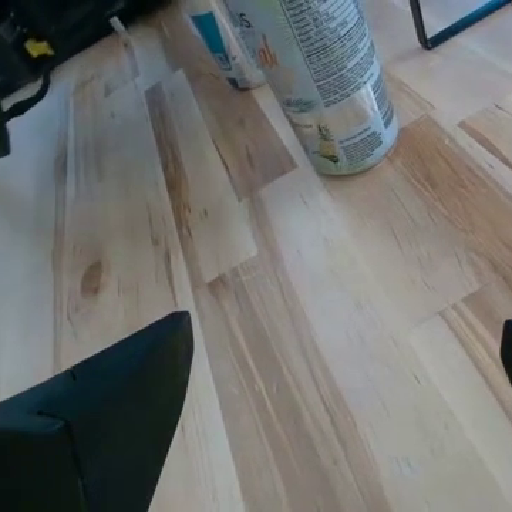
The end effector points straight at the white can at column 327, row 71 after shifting 0.4 centimeters to the left and 6.1 centimeters up.
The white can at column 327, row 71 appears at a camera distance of 21.6 centimeters.
